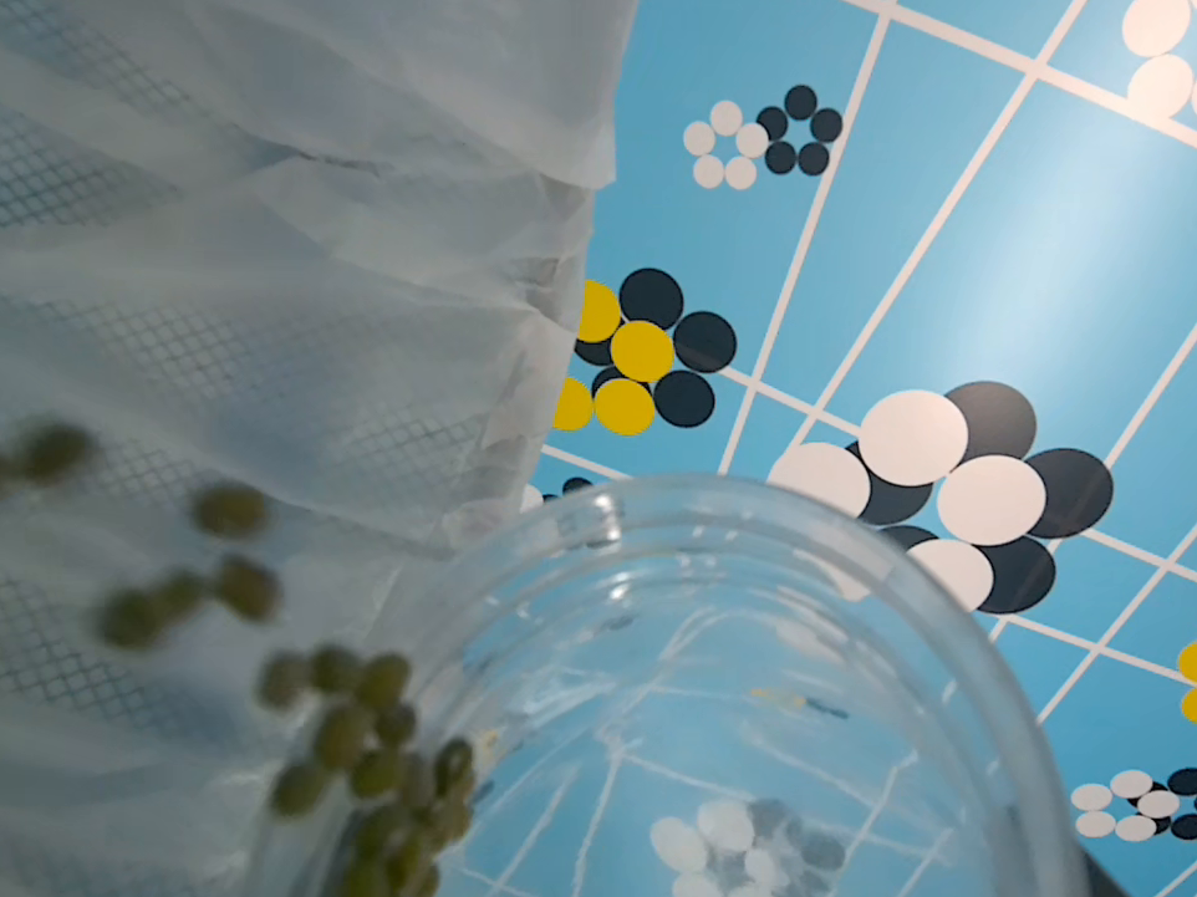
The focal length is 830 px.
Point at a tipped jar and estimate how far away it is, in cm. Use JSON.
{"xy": [655, 816], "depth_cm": 8.1}
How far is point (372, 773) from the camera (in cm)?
6.7
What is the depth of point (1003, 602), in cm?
46.7
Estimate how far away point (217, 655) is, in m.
0.170
